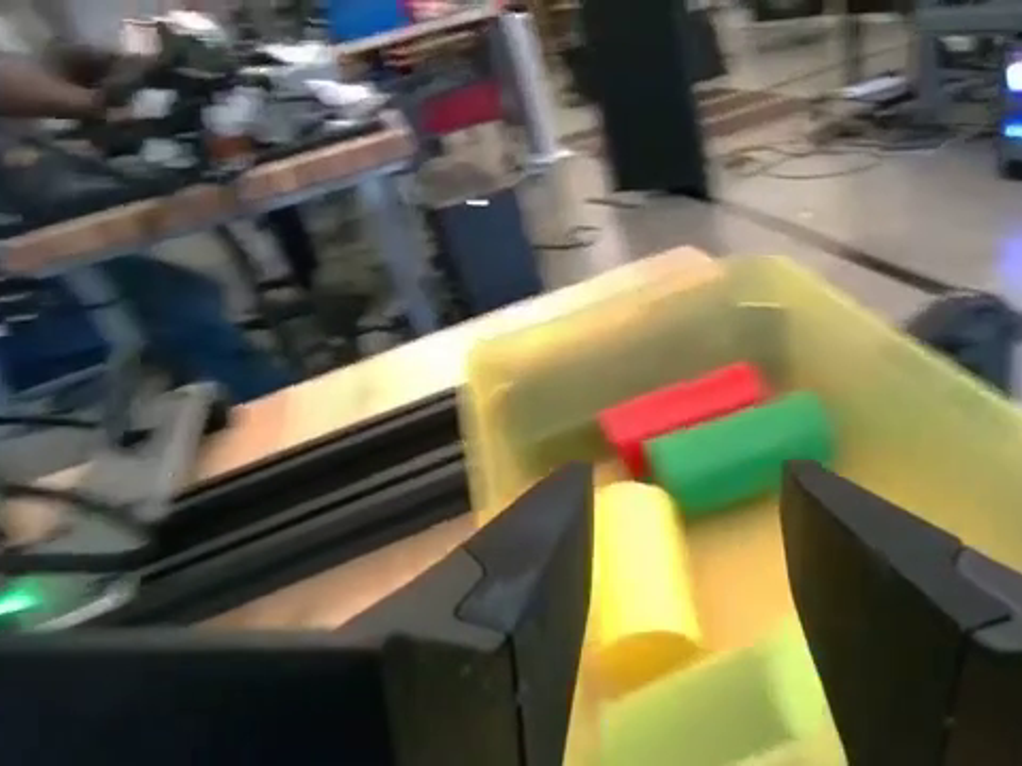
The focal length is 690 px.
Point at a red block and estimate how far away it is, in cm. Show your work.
Position in the image: (680, 409)
Opposite edges: (614, 449), (747, 364)
Span in pixels = √((747 − 614)² + (449 − 364)²) = 158 px
Physical span ≈ 6.3 cm
Distance from the camera = focal length × physical span ÷ span in pixels = 690 × 6.3 ÷ 158 = 27.5 cm
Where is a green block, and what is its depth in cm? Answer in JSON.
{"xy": [735, 452], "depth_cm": 23.4}
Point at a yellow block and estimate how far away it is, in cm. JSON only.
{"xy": [644, 579], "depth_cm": 18.9}
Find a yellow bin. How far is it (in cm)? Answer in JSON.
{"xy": [1001, 479], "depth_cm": 16.5}
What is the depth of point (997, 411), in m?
0.163
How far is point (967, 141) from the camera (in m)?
3.060
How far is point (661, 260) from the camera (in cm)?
46.3
